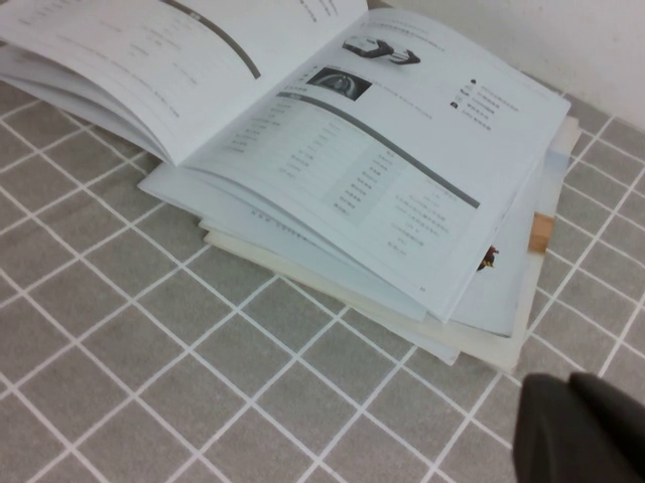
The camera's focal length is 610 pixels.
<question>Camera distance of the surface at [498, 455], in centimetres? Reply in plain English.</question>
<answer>Somewhere near 34.2 cm.</answer>
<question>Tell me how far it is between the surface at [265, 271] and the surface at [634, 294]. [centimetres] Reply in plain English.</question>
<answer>Best guess: 25.9 cm.</answer>
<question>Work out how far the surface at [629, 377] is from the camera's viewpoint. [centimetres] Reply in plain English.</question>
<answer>Close to 38.7 cm.</answer>
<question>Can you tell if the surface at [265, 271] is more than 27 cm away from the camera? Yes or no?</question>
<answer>Yes.</answer>
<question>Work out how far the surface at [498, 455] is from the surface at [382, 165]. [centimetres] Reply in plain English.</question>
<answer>About 20.7 cm.</answer>
